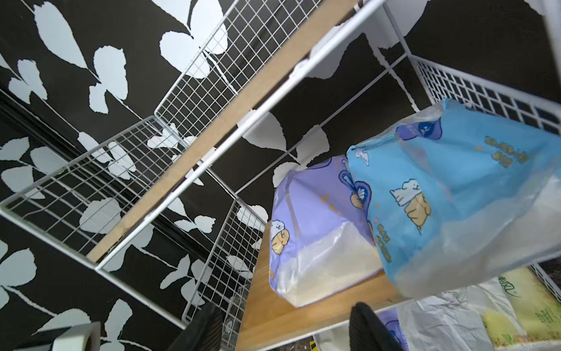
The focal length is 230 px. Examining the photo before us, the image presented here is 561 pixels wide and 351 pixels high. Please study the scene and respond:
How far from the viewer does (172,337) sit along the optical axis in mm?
634

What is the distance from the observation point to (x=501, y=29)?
0.250 m

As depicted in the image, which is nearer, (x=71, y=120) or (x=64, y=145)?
(x=71, y=120)

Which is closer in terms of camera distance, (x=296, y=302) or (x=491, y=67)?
(x=296, y=302)

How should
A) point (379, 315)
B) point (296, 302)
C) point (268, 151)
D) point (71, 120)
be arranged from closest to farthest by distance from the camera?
point (296, 302)
point (379, 315)
point (268, 151)
point (71, 120)

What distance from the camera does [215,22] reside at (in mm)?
329

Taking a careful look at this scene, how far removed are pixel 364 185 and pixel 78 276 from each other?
2.325ft

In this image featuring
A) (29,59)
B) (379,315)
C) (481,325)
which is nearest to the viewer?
(481,325)

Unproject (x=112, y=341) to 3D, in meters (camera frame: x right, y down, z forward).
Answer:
(-0.414, 0.382, 0.549)

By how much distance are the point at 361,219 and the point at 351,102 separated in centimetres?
22.3

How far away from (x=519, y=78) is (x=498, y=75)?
2.1 centimetres

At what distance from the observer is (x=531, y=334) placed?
23.1cm

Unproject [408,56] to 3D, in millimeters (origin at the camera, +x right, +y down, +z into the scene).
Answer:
(164, -141, 291)

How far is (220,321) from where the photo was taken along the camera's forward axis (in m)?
0.089

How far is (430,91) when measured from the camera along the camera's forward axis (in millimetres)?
297

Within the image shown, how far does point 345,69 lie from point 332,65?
0.018 m

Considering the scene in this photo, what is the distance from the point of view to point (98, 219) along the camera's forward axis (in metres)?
0.620

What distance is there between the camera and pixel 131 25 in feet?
1.204

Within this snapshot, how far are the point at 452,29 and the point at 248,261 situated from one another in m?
0.711

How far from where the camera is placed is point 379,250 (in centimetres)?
15.5

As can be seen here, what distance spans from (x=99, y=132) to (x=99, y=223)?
23.5 centimetres

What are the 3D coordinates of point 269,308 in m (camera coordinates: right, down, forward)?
(-0.013, 0.137, 0.247)
